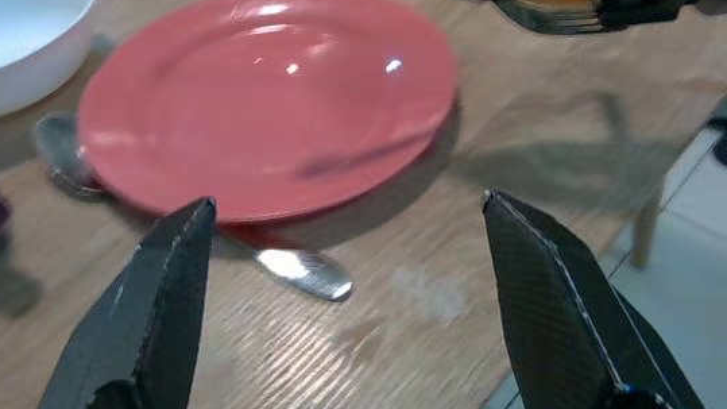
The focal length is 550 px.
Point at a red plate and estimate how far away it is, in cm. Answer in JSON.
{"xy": [270, 95], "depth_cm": 32.0}
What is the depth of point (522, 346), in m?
0.088
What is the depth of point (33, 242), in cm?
26.9
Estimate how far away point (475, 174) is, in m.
0.261
